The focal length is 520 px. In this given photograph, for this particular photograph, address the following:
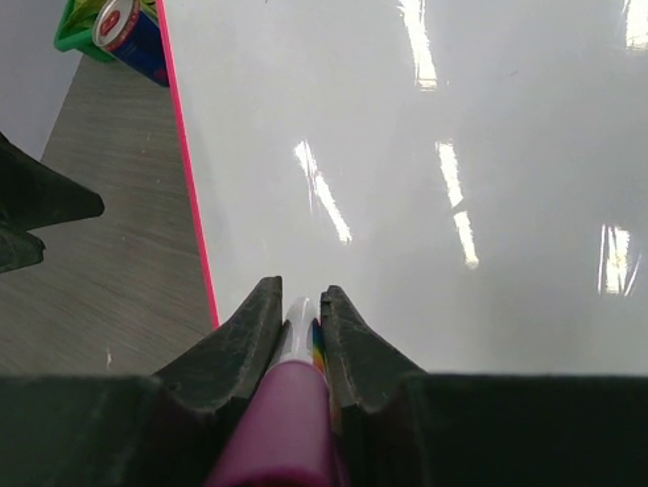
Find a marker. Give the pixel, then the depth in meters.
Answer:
[305,345], 0.107 meters

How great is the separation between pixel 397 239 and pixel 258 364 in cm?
16.9

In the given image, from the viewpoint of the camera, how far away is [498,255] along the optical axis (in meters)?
0.22

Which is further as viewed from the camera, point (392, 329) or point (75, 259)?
point (75, 259)

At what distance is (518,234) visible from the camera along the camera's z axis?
0.21 metres

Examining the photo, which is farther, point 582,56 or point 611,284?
point 611,284

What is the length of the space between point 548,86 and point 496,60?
2.1 cm

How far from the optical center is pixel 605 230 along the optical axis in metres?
0.19

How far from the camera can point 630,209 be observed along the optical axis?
0.599 ft

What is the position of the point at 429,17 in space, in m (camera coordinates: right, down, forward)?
(0.041, -0.089, 0.201)

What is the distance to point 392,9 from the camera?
0.684 feet

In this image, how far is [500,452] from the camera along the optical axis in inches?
1.24

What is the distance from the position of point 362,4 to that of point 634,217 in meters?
0.13

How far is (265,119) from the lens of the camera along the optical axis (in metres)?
0.27

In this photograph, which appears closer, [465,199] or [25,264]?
[465,199]

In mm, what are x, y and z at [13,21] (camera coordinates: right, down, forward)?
(-439, -314, 705)

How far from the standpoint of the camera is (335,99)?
0.24m
